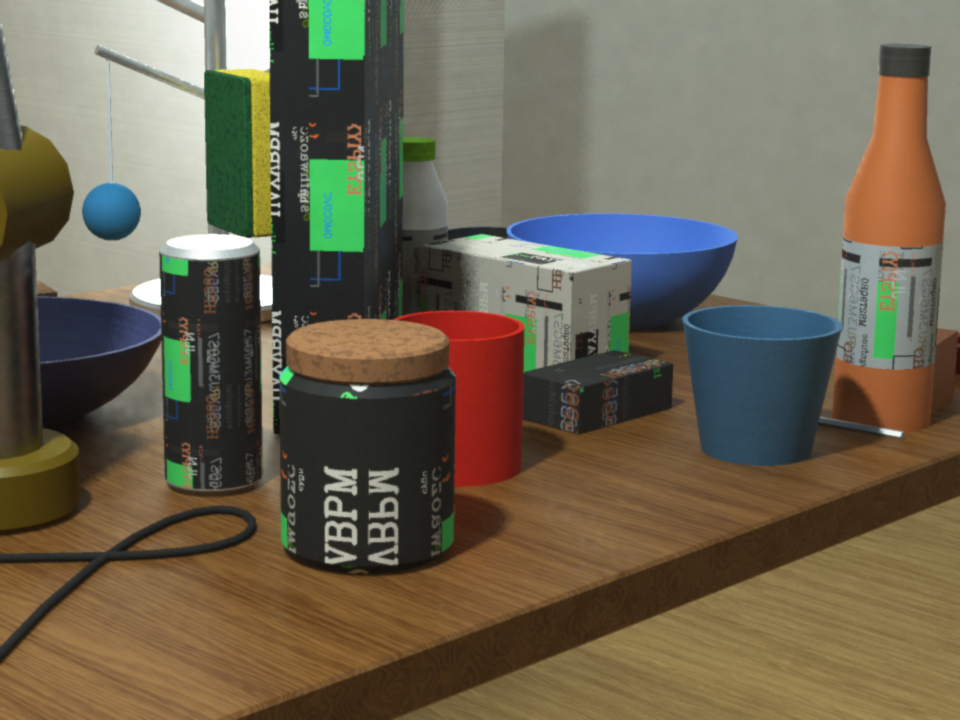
The ball at pixel (111, 211) and the jar at pixel (367, 445) sit about 58 centimeters from each other.
Between the can at pixel (211, 364) and point (393, 45), the distance is 32 centimeters.
Of the ball at pixel (111, 211) and the can at pixel (211, 364), the camera is farther from the ball.
The distance from the camera to the jar at pixel (367, 445) is 91 centimeters.
Seen from the camera, point (641, 198) lies at a depth of 402 centimeters.
